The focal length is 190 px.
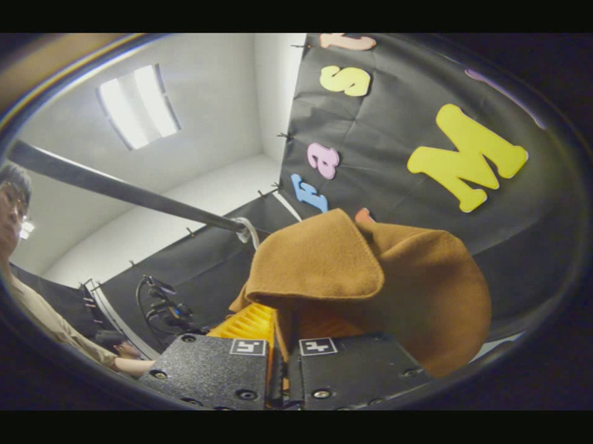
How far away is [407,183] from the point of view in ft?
1.751

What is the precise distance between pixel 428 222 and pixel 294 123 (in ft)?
2.550

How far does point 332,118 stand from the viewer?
2.004 feet

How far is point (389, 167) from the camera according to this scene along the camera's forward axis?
563mm

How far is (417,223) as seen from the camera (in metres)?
0.561

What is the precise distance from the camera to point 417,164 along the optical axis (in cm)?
45.0

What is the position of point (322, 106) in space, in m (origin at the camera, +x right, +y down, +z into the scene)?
(0.114, -0.534, 0.600)

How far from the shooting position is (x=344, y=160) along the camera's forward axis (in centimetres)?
72.0

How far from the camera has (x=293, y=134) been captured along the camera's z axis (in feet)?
2.859

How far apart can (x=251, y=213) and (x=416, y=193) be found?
107.2 centimetres

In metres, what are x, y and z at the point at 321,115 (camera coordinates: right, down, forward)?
(0.113, -0.509, 0.640)

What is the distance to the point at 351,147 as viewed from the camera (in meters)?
0.650

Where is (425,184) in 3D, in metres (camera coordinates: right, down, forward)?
(0.417, -0.147, 0.473)

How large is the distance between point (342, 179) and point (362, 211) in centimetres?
18.6

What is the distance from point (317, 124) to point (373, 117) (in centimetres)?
29.5

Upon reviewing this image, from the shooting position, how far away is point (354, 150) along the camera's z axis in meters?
0.646
